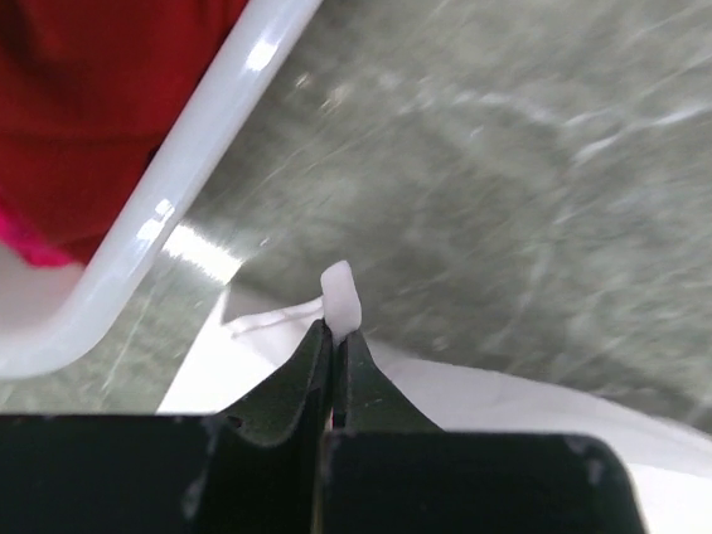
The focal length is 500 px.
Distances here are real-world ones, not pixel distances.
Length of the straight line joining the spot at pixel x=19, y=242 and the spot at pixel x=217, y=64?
About 8.1 centimeters.
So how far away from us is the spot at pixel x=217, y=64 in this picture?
About 12.2 centimeters.
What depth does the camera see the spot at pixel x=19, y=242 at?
About 14.4 centimeters.
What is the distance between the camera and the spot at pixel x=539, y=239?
About 24.2 centimeters.
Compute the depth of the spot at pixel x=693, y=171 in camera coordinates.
About 23.4 centimeters.
